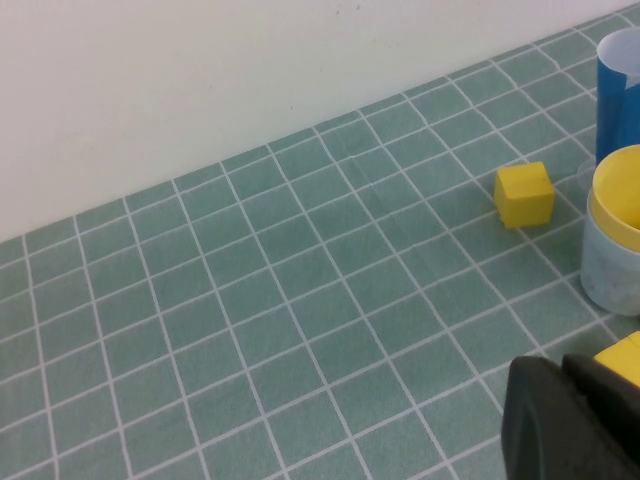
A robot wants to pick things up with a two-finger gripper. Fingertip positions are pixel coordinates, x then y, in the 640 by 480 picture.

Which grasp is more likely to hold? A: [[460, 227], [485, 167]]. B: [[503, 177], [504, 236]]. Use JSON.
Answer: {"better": "B", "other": "misses"}

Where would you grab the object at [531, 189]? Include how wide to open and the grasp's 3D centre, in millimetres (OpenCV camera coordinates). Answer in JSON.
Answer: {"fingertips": [[481, 206], [560, 203]], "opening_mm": 61, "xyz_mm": [162, -35, 498]}

